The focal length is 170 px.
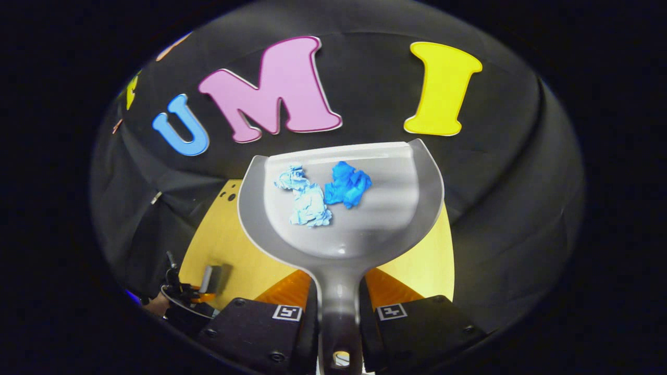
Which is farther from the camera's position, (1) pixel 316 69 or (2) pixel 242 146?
(2) pixel 242 146

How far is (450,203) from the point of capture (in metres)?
0.558

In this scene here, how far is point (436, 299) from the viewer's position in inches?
2.36

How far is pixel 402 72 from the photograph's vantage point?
215mm

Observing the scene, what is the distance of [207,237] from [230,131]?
49.1cm

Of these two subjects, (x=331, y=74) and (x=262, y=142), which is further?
(x=262, y=142)

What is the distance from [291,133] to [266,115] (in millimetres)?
84

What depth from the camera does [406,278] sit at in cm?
33.5

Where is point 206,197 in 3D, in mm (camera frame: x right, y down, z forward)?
(-633, 30, 641)

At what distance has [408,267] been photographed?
0.355m

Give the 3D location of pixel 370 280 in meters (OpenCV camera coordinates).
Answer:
(0.026, 0.074, 0.103)

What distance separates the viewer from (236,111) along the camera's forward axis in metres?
0.311

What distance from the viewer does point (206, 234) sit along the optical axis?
0.524m

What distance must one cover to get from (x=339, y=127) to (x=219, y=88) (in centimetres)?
32.0

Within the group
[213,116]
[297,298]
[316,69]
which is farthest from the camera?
[213,116]

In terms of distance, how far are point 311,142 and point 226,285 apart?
573 millimetres

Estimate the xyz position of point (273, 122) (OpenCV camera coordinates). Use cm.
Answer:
(-14.7, -19.1, 35.2)

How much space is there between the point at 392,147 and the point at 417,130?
21.6cm

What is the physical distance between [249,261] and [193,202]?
1.646 ft

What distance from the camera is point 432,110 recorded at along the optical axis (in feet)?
0.878

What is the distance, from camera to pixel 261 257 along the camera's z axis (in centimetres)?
44.6

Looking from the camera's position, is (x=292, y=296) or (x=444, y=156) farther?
(x=444, y=156)

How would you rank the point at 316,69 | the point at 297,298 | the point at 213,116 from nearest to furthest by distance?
the point at 297,298 → the point at 316,69 → the point at 213,116
